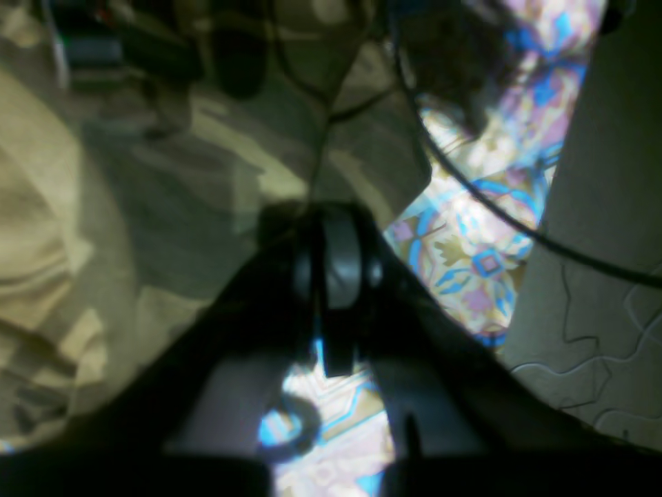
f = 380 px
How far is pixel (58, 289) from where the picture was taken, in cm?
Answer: 15.3 cm.
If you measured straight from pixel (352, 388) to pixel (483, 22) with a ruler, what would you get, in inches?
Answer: 8.6 in.
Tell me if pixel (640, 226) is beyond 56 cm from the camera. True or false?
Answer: True.
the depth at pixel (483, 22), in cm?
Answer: 21.7 cm.
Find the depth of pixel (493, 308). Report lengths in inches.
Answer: 8.5 in.
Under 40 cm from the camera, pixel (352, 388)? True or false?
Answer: True.
